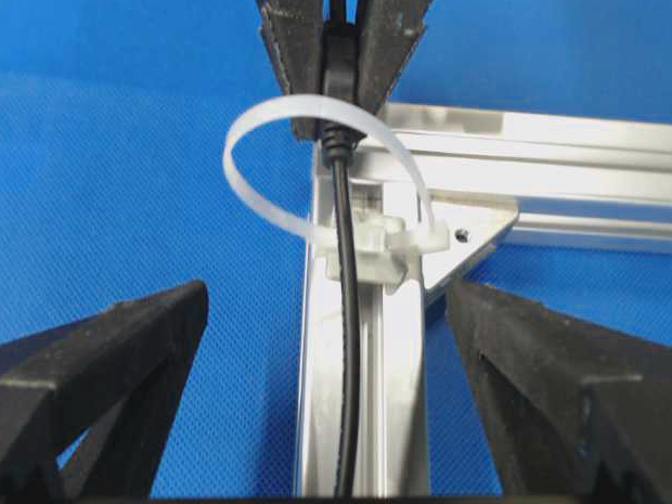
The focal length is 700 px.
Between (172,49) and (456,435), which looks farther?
(172,49)

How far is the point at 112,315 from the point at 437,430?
0.327ft

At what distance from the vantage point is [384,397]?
16.4 centimetres

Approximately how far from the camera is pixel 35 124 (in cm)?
22.4

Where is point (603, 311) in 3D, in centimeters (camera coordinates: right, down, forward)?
(7.9, 1.8, 20.9)

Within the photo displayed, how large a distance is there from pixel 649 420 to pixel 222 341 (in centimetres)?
13.2

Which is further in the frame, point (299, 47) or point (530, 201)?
point (530, 201)

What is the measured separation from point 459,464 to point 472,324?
0.201 feet

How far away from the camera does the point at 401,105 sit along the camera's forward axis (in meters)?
0.201

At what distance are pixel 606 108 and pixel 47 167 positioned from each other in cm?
18.8

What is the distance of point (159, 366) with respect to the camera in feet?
0.423

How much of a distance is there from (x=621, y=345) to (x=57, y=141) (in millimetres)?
181

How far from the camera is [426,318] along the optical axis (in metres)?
0.202

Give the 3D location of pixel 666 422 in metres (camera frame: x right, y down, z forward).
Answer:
(0.038, 0.020, 0.081)

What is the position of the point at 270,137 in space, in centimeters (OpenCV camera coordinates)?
(-2.1, -3.7, 22.9)

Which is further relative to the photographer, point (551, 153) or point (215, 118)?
point (215, 118)

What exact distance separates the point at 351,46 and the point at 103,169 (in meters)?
0.102

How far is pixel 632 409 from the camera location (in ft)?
0.275

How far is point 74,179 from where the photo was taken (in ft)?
0.707

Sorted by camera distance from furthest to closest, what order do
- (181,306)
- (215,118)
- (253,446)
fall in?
(215,118) > (253,446) > (181,306)

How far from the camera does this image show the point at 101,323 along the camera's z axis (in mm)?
116

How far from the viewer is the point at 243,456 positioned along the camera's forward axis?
18.0 cm

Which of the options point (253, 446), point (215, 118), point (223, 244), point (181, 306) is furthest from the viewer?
point (215, 118)
